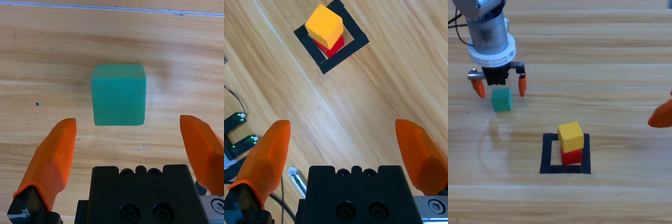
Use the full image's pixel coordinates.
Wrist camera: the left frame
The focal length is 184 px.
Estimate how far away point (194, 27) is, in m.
0.148
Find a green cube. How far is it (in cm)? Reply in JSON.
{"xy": [119, 94], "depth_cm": 13.6}
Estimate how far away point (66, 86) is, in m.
0.178
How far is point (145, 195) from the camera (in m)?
0.068
